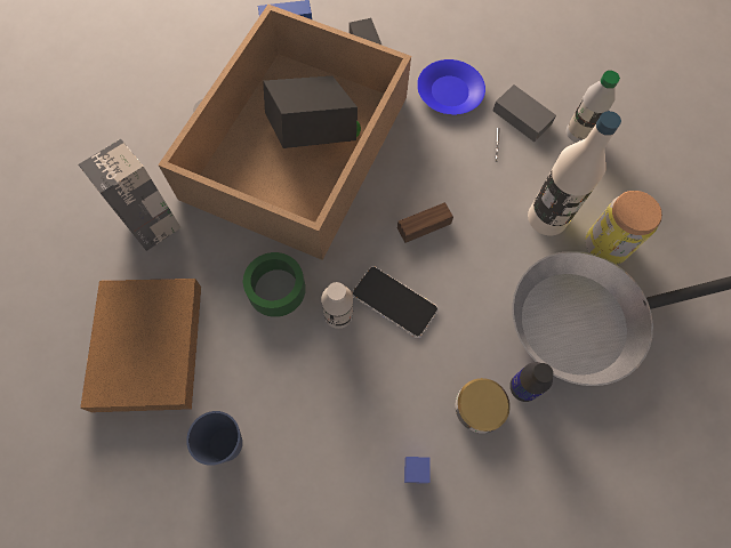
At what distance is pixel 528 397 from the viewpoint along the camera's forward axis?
37.34 inches

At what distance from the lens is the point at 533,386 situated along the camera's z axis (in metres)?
0.902

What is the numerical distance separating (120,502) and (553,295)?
2.593 feet

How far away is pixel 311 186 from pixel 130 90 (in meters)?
0.434

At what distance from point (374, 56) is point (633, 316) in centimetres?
67.6

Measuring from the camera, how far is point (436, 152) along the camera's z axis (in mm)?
1164

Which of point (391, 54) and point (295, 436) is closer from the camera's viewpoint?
point (295, 436)

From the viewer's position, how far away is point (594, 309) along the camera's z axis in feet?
3.409

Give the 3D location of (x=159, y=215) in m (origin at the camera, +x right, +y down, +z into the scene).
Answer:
(-0.353, -0.101, 1.020)

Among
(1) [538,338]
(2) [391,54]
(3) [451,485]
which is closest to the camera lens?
(3) [451,485]

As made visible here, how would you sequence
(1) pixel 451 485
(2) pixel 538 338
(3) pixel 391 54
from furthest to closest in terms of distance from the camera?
(3) pixel 391 54 > (2) pixel 538 338 > (1) pixel 451 485

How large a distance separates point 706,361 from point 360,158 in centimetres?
69.8

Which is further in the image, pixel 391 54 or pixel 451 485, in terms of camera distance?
pixel 391 54

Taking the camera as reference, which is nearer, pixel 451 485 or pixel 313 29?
pixel 451 485

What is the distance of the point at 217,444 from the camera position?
0.946 m

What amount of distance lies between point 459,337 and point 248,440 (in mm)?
391

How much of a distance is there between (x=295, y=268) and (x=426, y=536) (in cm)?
47.6

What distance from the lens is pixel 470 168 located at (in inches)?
45.31

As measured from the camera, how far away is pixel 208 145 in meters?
1.118

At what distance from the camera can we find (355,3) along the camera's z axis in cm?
130.7

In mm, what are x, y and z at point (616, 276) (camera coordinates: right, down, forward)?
(444, 5, 1035)

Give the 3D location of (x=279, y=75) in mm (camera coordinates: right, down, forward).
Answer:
(-178, -410, 1225)

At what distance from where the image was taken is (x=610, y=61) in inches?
49.51
